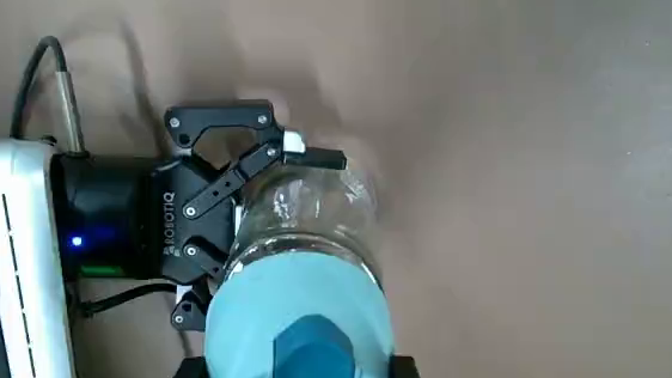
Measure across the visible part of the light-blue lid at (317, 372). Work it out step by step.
Physical size ≈ 5.0 cm
Edge pixels: (209, 372), (388, 372)
Apparent size = 388 − 209 = 179 px
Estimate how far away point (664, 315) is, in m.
0.34
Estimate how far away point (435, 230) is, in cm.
32.6
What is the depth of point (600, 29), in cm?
29.1
